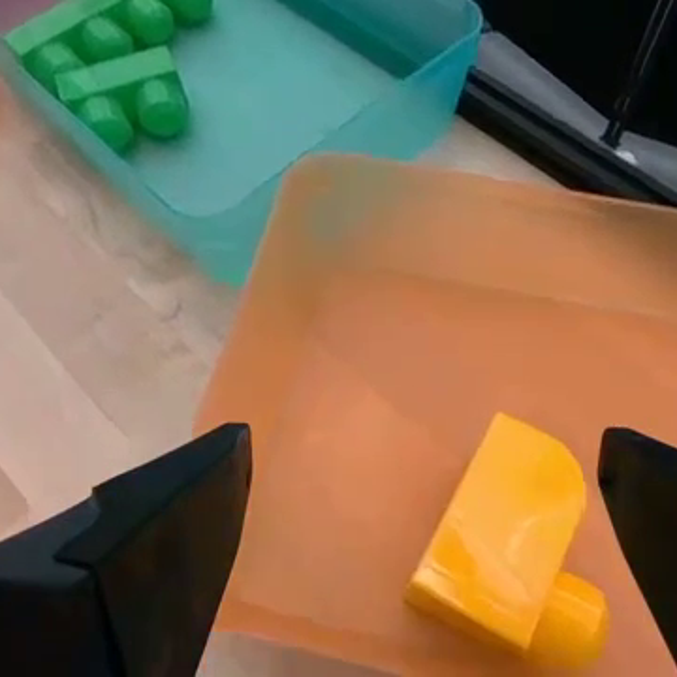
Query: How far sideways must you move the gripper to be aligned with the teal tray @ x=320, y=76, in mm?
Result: Left 45 millimetres.
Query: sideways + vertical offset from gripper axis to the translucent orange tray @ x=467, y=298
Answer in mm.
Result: Right 34 millimetres, down 30 millimetres.
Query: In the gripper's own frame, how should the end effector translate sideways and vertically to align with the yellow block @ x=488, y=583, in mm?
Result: Right 22 millimetres, down 73 millimetres.
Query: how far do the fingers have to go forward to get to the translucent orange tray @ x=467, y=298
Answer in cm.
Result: Approx. 19.3 centimetres.
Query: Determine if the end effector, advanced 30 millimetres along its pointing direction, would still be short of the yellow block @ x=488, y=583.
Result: Yes.
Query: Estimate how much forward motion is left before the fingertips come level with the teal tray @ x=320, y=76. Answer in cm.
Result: Approx. 30.8 centimetres.
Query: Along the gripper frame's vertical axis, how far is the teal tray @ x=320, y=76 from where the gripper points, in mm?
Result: Up 77 millimetres.
